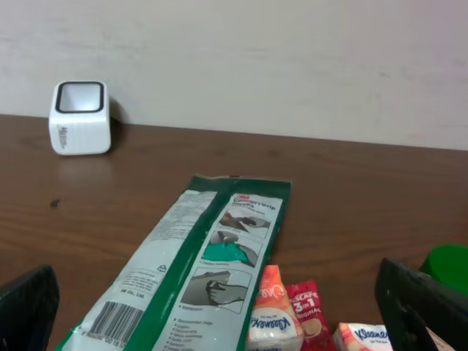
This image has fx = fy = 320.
Distance and direction, both horizontal and vertical, from the gripper's aim to the green packet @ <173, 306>?
[A] left 31 mm, down 131 mm [B] right 31 mm, down 131 mm [C] right 31 mm, up 131 mm [D] left 31 mm, up 131 mm

A

Distance and direction, both horizontal and vertical, from the gripper's aim to the barcode @ <119, 317>?
[A] left 72 mm, down 134 mm [B] right 72 mm, up 134 mm [C] left 72 mm, up 134 mm [D] right 72 mm, down 134 mm

A

If the end effector travels 200 mm straight along where it's pointed, does it stop short of the green packet?
[A] Yes [B] No

B

how far ahead of the gripper tips is the barcode @ <119, 317> along its axis
[A] 50 mm [B] 106 mm

B

